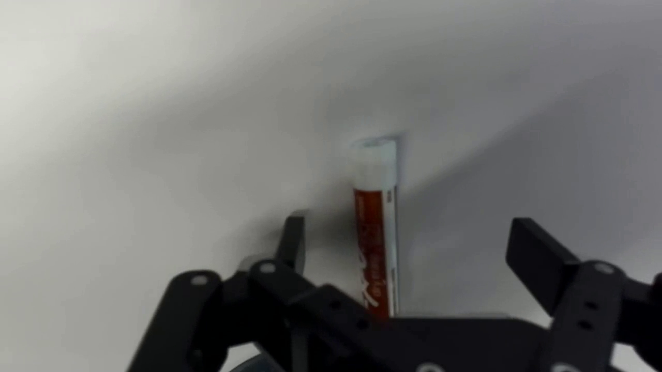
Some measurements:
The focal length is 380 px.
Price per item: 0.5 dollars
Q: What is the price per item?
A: 0.5 dollars
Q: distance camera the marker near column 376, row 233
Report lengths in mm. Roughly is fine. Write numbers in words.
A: One hundred sixty-nine millimetres
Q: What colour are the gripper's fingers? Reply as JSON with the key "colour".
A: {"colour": "black"}
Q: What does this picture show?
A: A robot gripper's black fingers are seen from above, with a white-ended, red-labelled marker lying on a plain pale surface near them.
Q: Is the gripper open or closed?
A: The gripper is open.
